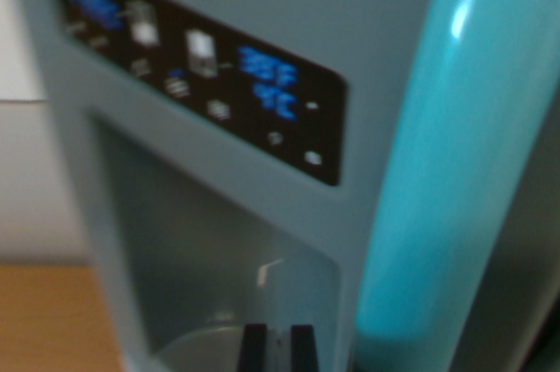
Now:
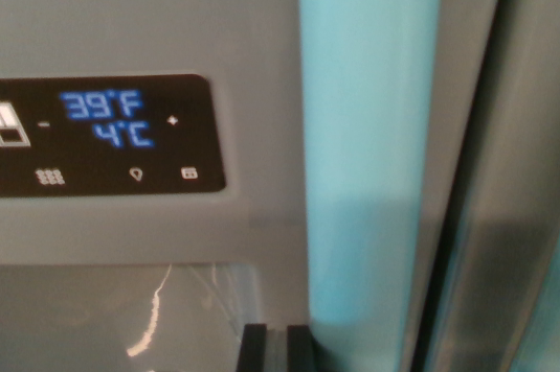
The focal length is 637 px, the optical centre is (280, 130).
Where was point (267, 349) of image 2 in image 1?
on the gripper
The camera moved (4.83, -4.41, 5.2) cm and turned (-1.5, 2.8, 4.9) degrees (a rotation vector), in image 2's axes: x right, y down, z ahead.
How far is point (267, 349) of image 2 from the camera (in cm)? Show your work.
Match in image 1: it moves with the camera, so can't triangulate
Estimated depth ≈ 13.1 cm
